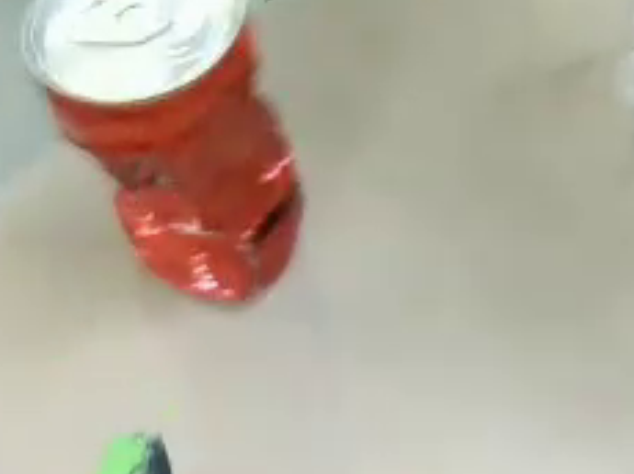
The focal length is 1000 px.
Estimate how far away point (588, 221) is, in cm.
33.9
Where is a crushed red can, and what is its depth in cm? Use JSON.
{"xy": [136, 34], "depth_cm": 22.1}
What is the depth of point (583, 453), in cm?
29.6
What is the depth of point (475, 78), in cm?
37.0
